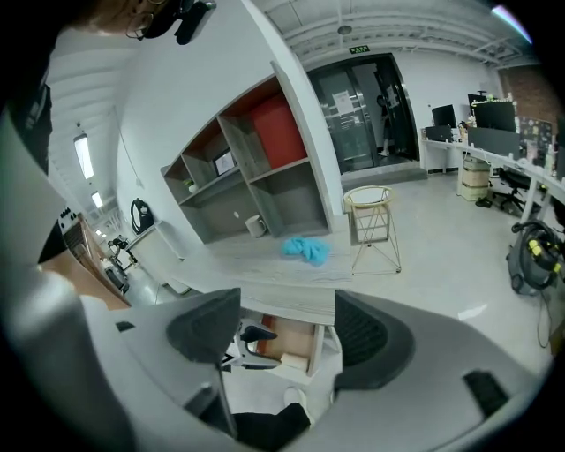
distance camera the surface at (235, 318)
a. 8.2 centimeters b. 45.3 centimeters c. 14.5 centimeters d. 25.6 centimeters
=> a.
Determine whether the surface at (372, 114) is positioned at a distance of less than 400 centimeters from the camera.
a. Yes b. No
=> a.
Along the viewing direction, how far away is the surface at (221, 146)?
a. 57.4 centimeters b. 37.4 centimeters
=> a.
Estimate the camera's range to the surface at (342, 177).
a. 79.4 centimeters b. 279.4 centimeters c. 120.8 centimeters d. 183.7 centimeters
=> b.
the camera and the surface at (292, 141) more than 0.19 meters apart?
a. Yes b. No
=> a.
